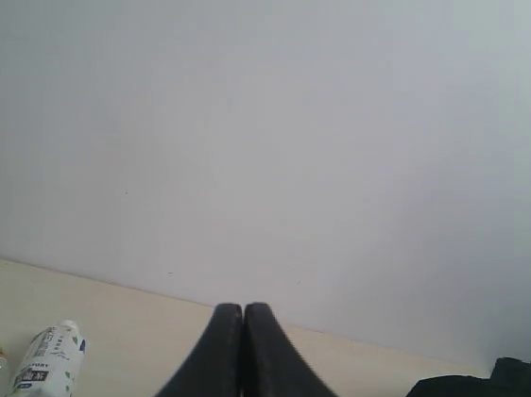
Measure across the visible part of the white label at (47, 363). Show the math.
Real size ≈ 5.8 cm
Endpoints: (26, 354), (77, 376)
Size in pixels = √((77 − 26)² + (376 − 354)²) = 56 px
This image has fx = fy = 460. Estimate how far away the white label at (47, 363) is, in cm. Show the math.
Distance from the camera = focal length × real size ÷ size in pixels = 460 × 5.8 ÷ 56 = 47.6 cm
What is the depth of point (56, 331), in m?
0.55
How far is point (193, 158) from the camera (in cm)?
71.3
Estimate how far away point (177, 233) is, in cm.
75.5
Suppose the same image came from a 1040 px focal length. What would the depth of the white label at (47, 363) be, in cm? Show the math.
Distance from the camera = focal length × real size ÷ size in pixels = 1040 × 5.8 ÷ 56 = 107.7 cm
